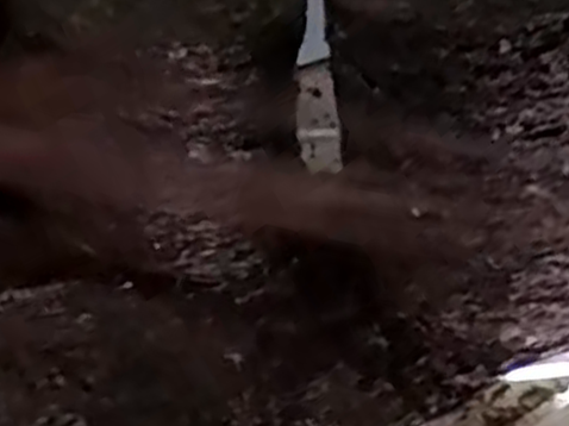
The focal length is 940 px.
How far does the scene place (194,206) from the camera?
25.19 inches

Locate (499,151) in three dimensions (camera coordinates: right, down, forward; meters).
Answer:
(0.113, -0.033, 0.512)

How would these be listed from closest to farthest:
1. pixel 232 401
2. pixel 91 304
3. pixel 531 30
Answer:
pixel 531 30 < pixel 232 401 < pixel 91 304

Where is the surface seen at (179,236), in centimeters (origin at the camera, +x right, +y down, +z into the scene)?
(-7.2, 1.6, 64.2)

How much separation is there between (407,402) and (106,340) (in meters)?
0.194

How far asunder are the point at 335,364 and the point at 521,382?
0.120m

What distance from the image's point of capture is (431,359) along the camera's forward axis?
63.0cm

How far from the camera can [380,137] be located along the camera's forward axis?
53.8cm

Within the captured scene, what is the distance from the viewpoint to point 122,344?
588 mm

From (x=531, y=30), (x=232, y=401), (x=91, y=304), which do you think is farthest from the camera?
(x=91, y=304)

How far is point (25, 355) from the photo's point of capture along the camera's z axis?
1.885ft

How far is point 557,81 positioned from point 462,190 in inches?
3.40

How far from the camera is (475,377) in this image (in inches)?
24.63

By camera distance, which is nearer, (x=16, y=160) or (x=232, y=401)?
(x=232, y=401)

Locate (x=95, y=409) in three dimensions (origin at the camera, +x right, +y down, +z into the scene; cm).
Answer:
(-11.1, 11.6, 54.9)

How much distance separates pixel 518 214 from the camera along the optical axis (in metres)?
0.541

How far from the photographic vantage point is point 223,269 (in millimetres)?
677

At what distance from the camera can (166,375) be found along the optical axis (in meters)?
0.569

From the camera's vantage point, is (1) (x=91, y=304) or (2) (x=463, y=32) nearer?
(2) (x=463, y=32)

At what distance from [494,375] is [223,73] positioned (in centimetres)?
26.3

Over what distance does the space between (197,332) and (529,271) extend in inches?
8.09
